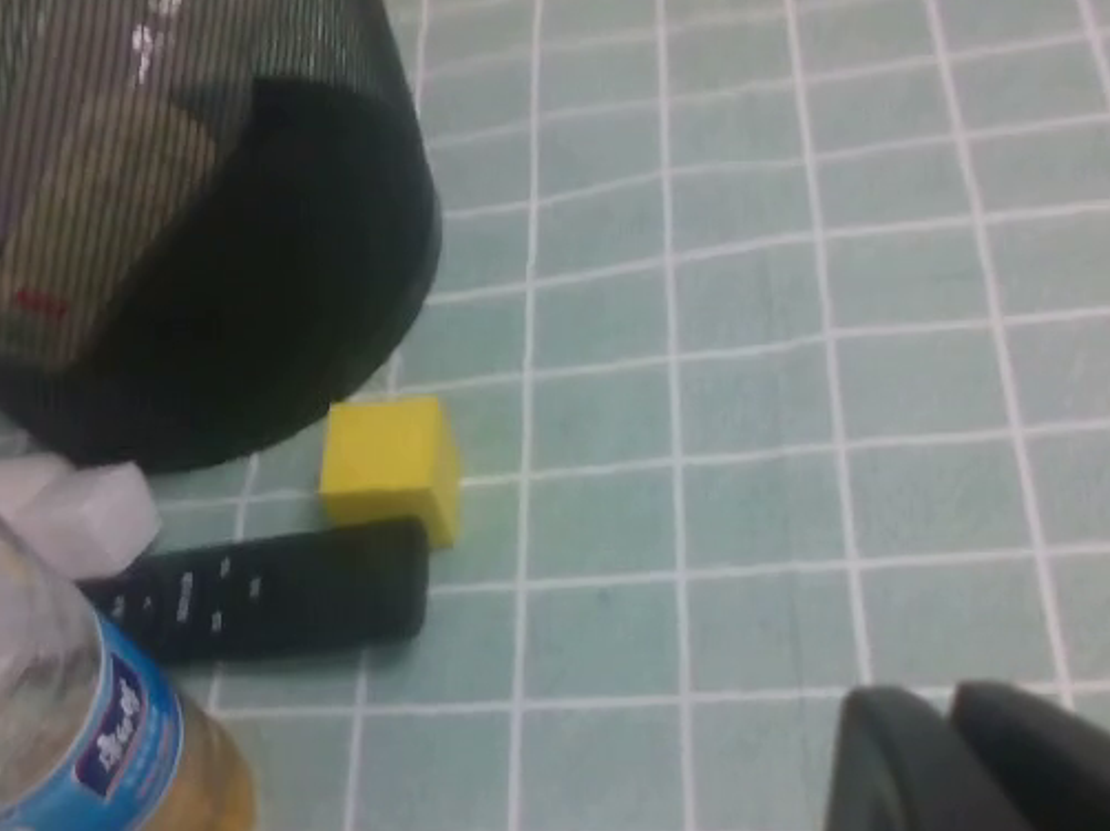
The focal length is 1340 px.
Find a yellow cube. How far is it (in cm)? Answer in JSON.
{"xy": [390, 465], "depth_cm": 42.2}
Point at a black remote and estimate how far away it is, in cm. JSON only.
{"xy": [264, 595], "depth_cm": 43.3}
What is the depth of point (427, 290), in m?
0.511
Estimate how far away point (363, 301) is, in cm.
48.0
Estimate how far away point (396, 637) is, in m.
0.411
